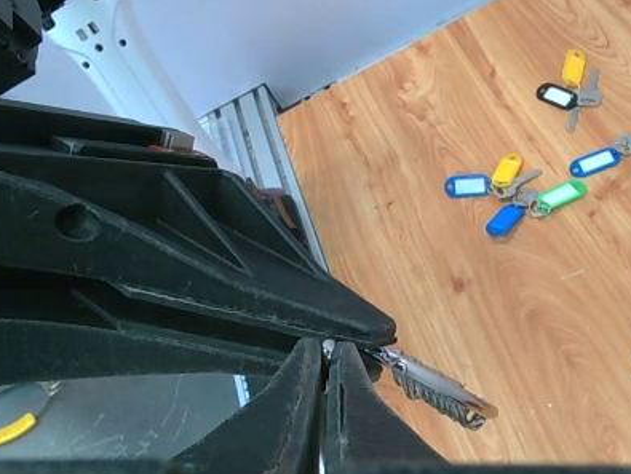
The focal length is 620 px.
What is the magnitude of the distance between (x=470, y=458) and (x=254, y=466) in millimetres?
476

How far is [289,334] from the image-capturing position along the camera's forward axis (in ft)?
0.506

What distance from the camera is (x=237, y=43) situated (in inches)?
32.06

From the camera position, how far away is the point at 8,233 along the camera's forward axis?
138 mm

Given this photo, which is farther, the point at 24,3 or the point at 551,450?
the point at 551,450

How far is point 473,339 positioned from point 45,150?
46.4cm

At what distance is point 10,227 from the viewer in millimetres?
137

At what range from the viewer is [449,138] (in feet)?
2.266

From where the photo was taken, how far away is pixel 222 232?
7.43 inches

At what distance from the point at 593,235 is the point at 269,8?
477 millimetres

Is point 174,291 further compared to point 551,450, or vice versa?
point 551,450

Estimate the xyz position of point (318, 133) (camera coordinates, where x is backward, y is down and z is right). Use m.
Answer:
(-0.783, -0.128, 0.005)

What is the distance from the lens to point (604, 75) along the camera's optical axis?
64.8 cm

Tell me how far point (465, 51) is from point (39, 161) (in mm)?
679

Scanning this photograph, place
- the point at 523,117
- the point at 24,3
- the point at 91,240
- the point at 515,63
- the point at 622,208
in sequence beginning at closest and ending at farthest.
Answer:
1. the point at 91,240
2. the point at 24,3
3. the point at 622,208
4. the point at 523,117
5. the point at 515,63

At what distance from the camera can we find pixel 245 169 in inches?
31.33

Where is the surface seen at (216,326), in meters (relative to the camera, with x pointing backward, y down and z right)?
(-0.155, 0.022, -0.024)

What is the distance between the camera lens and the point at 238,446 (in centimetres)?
8.3

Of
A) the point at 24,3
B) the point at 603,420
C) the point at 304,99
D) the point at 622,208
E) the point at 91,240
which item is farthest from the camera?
the point at 304,99

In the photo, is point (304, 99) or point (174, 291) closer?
point (174, 291)

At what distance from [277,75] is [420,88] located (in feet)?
0.707

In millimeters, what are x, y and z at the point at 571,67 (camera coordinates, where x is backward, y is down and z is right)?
(-662, -182, 275)

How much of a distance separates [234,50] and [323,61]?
12.3 centimetres
